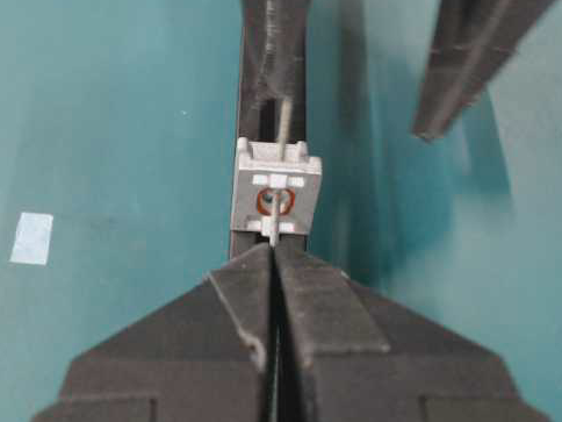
The surface at (178, 18) sits 29 centimetres from the camera.
Relative to the camera, the surface at (16, 77) is deeper than the surface at (254, 214) by 7 centimetres.
The range from the camera to the surface at (115, 181) is 24 centimetres.
The distance separating the surface at (115, 181) and the surface at (50, 113) is roughly 4 centimetres.
The surface at (50, 113) lies at roughly 26 centimetres from the camera.
The estimated depth of the surface at (381, 202) from the camera is 25 centimetres.
